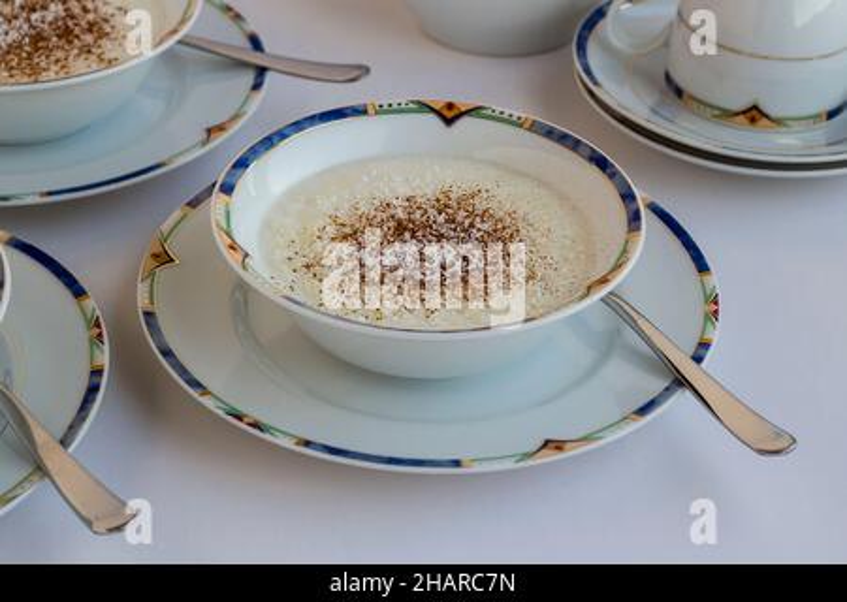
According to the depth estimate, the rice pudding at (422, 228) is 65.8cm from the camera.
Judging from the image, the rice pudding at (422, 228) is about 11.4cm long.
